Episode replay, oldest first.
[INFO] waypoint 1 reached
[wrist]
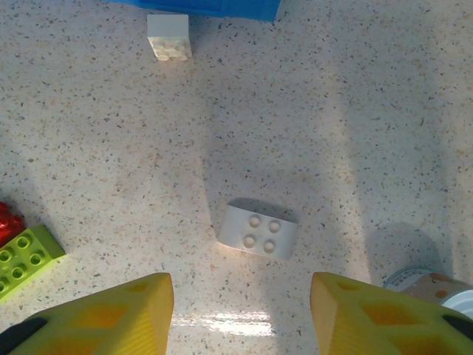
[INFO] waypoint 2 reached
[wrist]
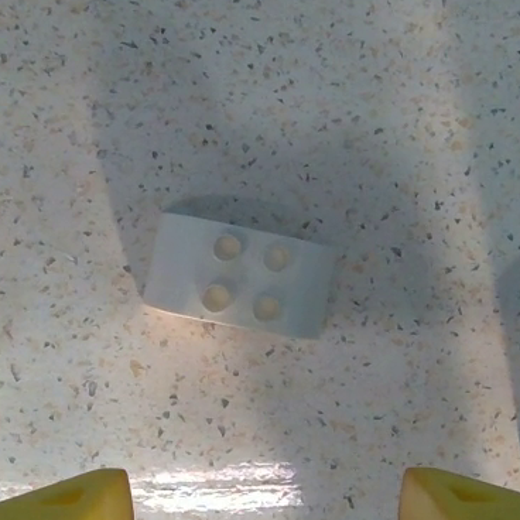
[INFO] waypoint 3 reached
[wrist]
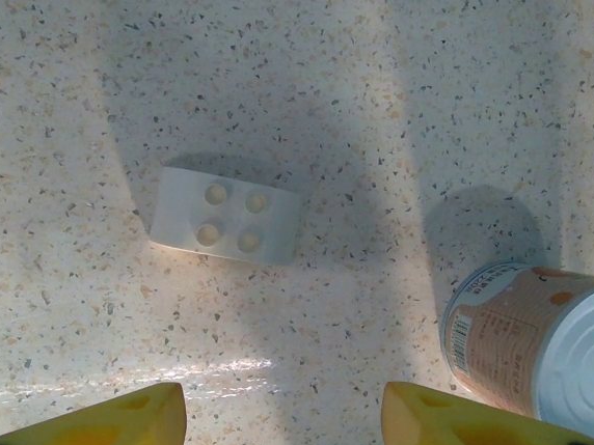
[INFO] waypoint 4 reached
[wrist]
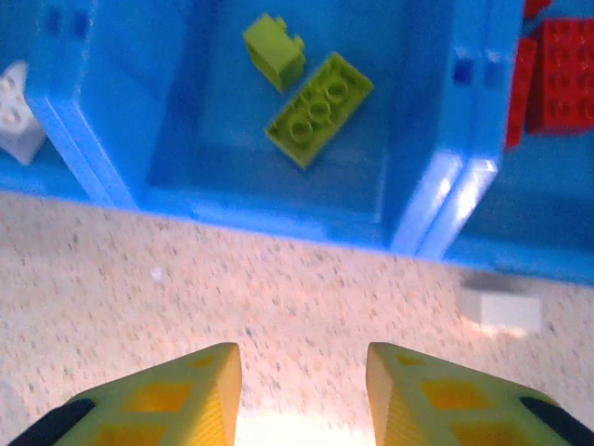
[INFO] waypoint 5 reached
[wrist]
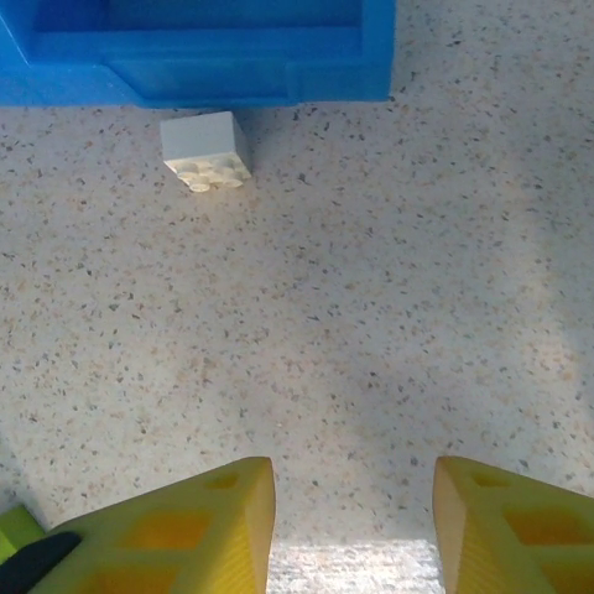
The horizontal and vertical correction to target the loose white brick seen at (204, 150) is 2.4 inches to the left and 1.5 inches up.
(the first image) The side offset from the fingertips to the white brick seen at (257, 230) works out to 0.5 inches to the right.
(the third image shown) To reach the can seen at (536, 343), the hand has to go right.
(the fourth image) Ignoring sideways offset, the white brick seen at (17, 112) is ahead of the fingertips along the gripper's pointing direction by 6.8 inches.
